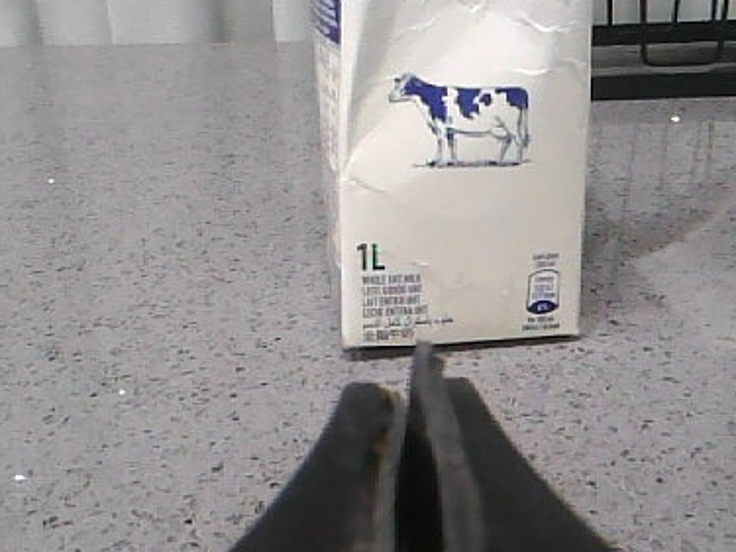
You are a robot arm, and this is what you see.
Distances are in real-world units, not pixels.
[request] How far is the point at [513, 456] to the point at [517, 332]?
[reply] about 20.2 cm
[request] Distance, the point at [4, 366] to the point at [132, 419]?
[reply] about 5.6 cm
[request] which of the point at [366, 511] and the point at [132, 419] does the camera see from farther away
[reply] the point at [132, 419]
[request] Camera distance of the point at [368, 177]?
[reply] about 26.9 cm
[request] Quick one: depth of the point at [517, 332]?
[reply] about 29.7 cm
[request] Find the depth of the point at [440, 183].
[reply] about 27.1 cm
